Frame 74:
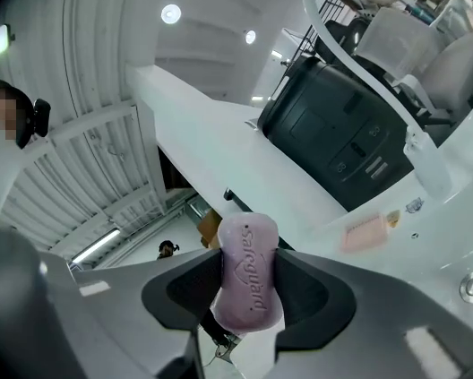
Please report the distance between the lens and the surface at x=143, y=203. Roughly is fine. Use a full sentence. Relative to the camera, the surface at x=143, y=203 sits at a depth of 9 feet.
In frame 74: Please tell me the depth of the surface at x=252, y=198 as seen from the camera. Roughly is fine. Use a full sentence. The depth of the surface at x=252, y=198 is 2 feet.
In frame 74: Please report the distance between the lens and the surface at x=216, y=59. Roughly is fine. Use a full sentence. The distance between the lens and the surface at x=216, y=59 is 12 feet.
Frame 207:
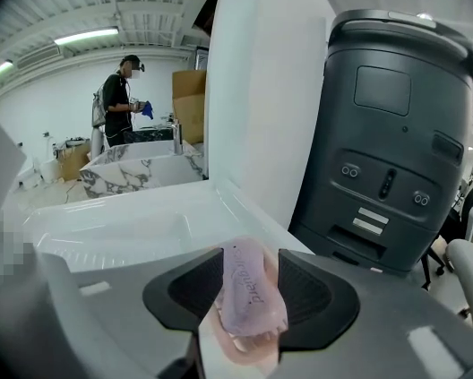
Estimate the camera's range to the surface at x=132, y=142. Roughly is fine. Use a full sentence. From the viewpoint of this photo, the surface at x=132, y=142 is 3 feet away.
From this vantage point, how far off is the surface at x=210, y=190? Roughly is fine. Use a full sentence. Seen from the camera, the surface at x=210, y=190 lies at a depth of 1 foot.
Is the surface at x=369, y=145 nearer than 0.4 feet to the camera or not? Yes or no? no
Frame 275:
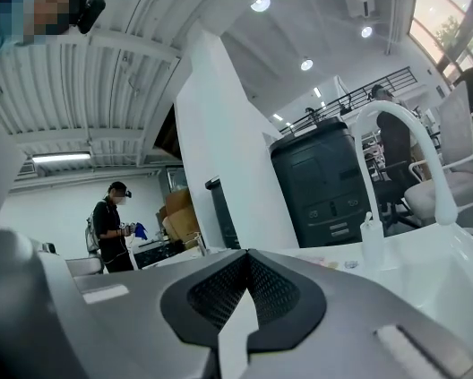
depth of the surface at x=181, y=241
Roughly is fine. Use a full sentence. From the lens, the surface at x=181, y=241 is about 5 feet away.
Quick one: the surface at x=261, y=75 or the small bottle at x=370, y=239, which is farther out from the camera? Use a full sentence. For the small bottle at x=370, y=239 versus the surface at x=261, y=75, the deeper object is the surface at x=261, y=75.
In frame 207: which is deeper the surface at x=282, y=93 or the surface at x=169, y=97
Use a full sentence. Comparing the surface at x=169, y=97 and the surface at x=282, y=93, the more distant object is the surface at x=169, y=97.
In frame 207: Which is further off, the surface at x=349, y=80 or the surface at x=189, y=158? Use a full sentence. Measured from the camera, the farther of the surface at x=349, y=80 and the surface at x=189, y=158 is the surface at x=189, y=158.
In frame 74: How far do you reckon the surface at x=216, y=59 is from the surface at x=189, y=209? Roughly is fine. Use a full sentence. The distance separating the surface at x=216, y=59 and the surface at x=189, y=209 is roughly 17 feet.
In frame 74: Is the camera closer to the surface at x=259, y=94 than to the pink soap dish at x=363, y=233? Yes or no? no
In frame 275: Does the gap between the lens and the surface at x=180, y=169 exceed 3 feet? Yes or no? yes
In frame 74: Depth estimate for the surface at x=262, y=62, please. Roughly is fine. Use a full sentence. The surface at x=262, y=62 sits 14 feet from the camera.
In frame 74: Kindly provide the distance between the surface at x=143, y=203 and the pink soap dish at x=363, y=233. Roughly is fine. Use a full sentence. The 3D distance between the surface at x=143, y=203 and the pink soap dish at x=363, y=233 comes to 12 feet.
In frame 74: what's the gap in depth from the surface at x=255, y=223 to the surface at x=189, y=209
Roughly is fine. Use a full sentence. The distance from the camera to the surface at x=189, y=209 exceeds that to the surface at x=255, y=223 by 7 feet.
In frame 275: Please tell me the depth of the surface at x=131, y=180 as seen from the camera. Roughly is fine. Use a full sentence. Looking through the camera, the surface at x=131, y=180 is about 10 feet away.
